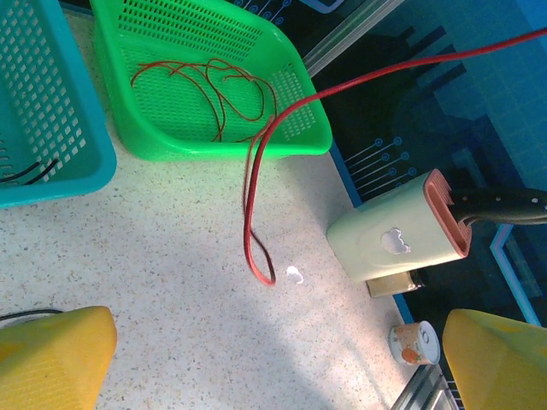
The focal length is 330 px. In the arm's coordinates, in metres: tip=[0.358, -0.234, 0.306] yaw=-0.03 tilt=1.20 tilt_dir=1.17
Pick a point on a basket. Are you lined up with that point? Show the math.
Basket: at (164, 117)
Where the gripper would land, going straight down: (40, 386)
Error right in the image ≈ 0.034 m
Error up in the image ≈ 0.337 m
Image right, in the arm's axes = (cos(yaw), sin(yaw)) = (cos(-0.03), sin(-0.03)) = (1.000, -0.030)
Image up, in the arm's axes = (-sin(yaw), cos(yaw)) = (0.030, 1.000)
Move = error right · image right + error up · image up = 0.034 · (1.000, -0.030) + 0.337 · (0.030, 1.000) = (0.044, 0.336) m
Target = tip + move = (0.358, -0.234) + (0.044, 0.336) = (0.402, 0.102) m
Distance to move = √(0.044² + 0.336²) = 0.339 m
Lined up (within 0.02 m)? 0.339 ≥ 0.02, so no
